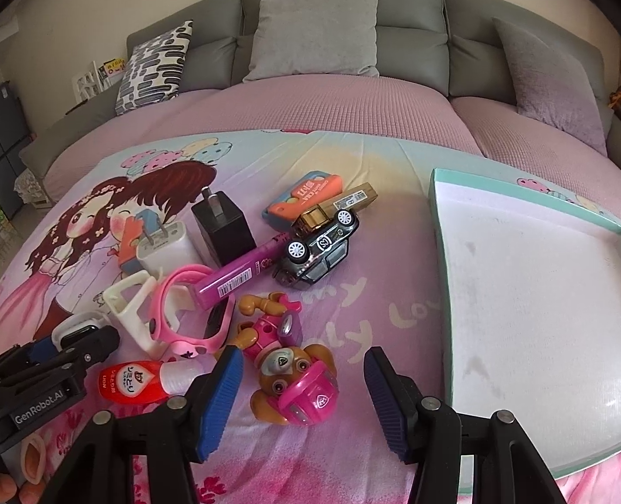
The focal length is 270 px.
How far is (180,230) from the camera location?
0.174 meters

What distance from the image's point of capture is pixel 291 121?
16.22 inches

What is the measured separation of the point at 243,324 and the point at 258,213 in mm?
116

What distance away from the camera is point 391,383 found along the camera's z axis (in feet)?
0.258

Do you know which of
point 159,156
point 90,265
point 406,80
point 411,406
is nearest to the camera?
point 411,406

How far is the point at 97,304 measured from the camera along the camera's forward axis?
0.593ft

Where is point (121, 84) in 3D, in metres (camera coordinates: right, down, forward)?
(-0.823, -0.789, 0.802)

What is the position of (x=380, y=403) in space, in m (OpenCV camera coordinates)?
(0.025, 0.052, 0.080)

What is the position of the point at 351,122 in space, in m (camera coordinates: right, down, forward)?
(0.066, -0.209, 0.393)

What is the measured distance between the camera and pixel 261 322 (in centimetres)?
13.8

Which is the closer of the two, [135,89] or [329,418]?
[329,418]

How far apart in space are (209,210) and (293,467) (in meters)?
0.162

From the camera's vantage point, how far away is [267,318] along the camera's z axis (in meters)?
0.141

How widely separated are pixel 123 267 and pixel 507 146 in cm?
59.1

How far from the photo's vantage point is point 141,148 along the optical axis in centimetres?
42.1

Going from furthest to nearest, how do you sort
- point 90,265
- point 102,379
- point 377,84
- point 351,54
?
point 351,54, point 377,84, point 90,265, point 102,379

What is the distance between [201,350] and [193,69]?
1152mm

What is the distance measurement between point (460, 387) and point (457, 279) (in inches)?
2.96

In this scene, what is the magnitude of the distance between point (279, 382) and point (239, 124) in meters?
0.454

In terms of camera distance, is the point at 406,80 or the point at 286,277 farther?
the point at 406,80

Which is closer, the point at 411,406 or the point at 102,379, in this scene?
the point at 411,406

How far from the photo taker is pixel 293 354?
114 mm

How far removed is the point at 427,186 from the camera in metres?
0.242
